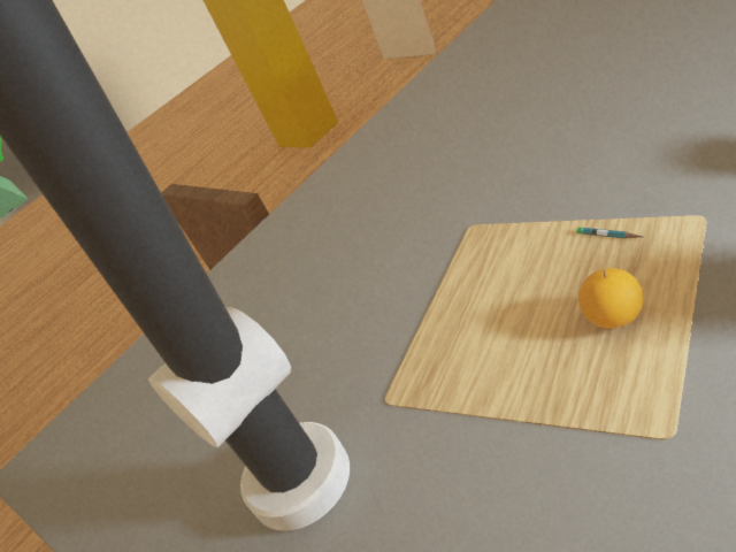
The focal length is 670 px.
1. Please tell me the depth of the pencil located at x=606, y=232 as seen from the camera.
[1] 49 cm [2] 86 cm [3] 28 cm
[2] 86 cm
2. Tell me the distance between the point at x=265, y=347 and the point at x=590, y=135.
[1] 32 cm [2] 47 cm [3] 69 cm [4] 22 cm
[3] 69 cm
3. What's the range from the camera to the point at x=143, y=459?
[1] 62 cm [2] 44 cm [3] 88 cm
[3] 88 cm
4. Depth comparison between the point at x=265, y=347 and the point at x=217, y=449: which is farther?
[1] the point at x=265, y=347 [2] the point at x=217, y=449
[2] the point at x=217, y=449
